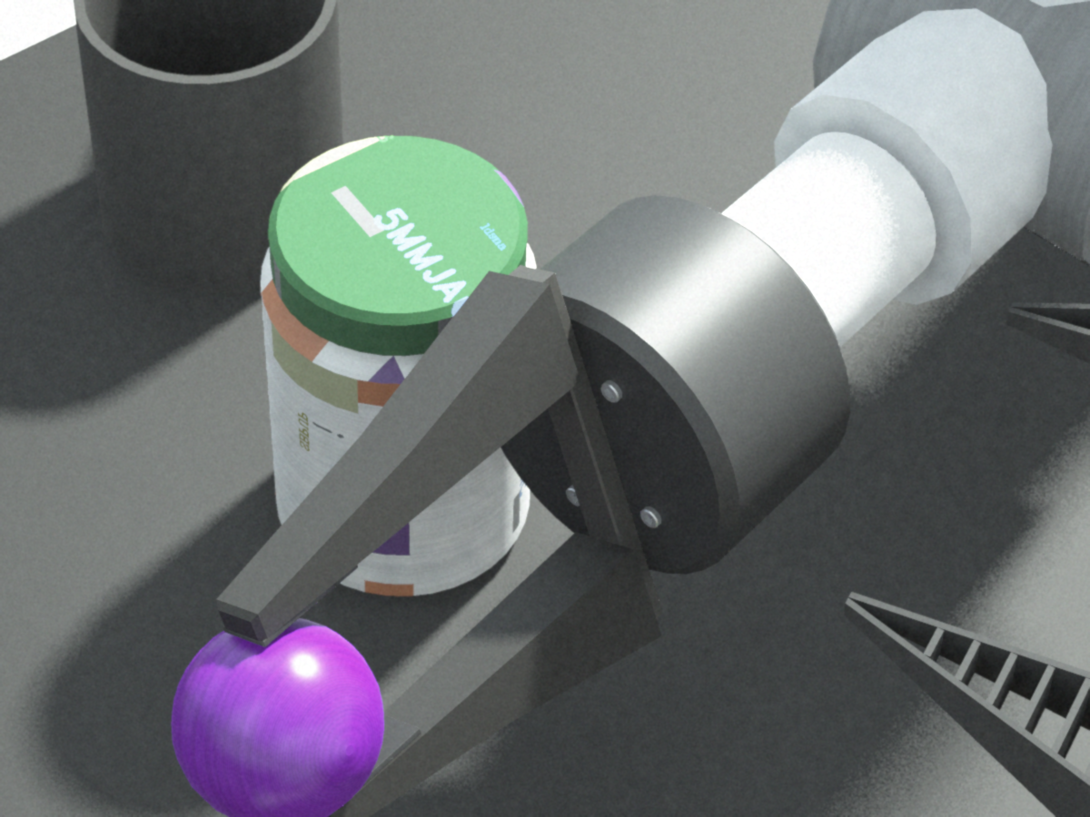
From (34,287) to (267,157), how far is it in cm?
8.6

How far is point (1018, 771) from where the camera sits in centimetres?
60.1

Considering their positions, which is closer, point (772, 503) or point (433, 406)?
point (433, 406)

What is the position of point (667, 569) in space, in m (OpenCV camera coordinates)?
(0.027, 0.036, 0.657)

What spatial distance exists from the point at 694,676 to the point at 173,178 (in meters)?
0.197

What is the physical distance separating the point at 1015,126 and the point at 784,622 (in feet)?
0.498

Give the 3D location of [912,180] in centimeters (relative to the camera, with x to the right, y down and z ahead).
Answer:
(8.6, -5.3, 68.3)

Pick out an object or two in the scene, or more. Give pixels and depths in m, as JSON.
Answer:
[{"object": "jar", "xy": [371, 319], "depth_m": 0.685}]

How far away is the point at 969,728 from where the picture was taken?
60.7 cm

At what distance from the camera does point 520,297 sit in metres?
0.614

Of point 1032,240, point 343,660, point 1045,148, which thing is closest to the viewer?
point 343,660

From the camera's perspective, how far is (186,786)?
2.400 ft

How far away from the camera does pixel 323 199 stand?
27.84 inches

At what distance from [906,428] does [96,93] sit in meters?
0.240

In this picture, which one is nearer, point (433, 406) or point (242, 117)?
point (433, 406)

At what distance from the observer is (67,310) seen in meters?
0.831

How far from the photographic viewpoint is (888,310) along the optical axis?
0.839 m

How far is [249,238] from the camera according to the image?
2.689 feet
